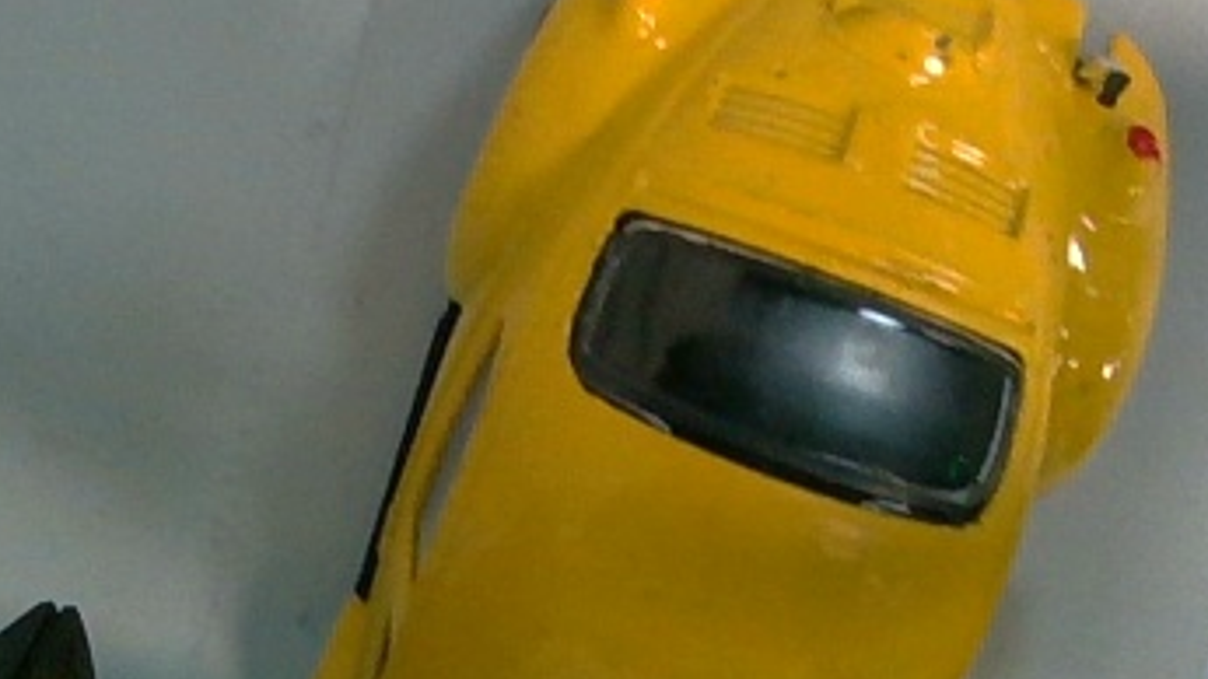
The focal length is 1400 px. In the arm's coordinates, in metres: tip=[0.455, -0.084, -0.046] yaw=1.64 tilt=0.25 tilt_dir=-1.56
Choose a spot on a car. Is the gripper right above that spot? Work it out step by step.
Car: at (733, 477)
Going straight down, the gripper lands at: (625, 615)
Gap right in the image ≈ 0.006 m
Gap up in the image ≈ 0.019 m
Image right, in the arm's axes = (cos(yaw), sin(yaw)) = (cos(1.64), sin(1.64)) = (-0.069, 0.998)
Image up, in the arm's axes = (-sin(yaw), cos(yaw)) = (-0.998, -0.069)
Move = gap right × image right + gap up × image up = 0.006 × (-0.069, 0.998) + 0.019 × (-0.998, -0.069) = (-0.019, 0.005) m
Target = tip + move = (0.455, -0.084) + (-0.019, 0.005) = (0.436, -0.079) m
Distance to move = √((-0.019)² + 0.005²) = 0.01965 m
Lined up (within 0.02 m)? 0.01965 < 0.02, so yes
